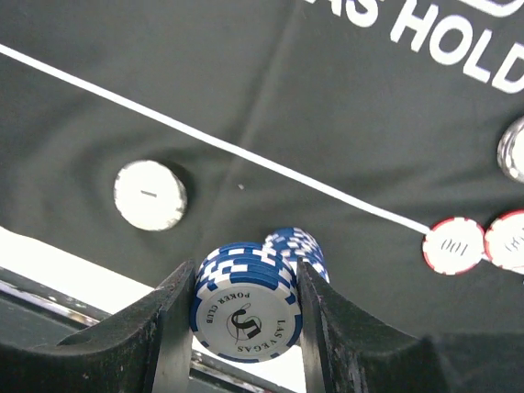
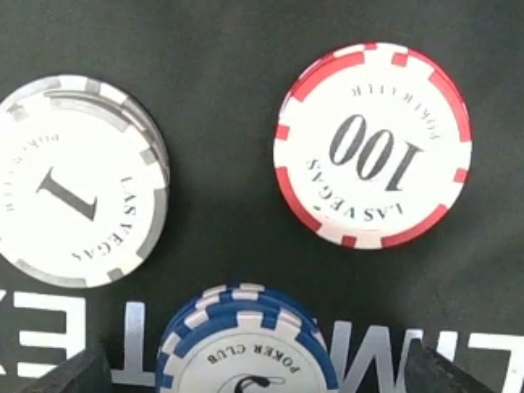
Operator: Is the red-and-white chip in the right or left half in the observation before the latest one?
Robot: Right
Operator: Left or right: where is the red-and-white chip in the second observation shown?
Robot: Right
